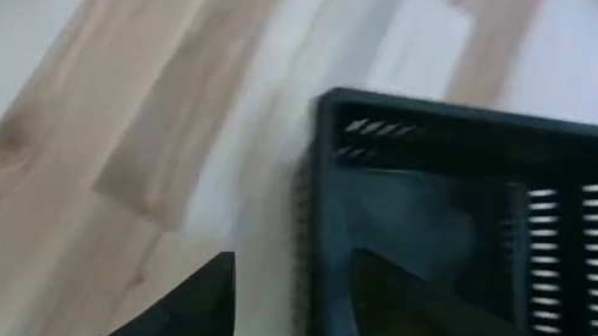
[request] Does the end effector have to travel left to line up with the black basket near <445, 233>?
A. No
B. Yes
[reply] A. No
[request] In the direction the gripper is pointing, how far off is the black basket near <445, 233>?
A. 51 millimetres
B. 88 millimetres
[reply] B. 88 millimetres
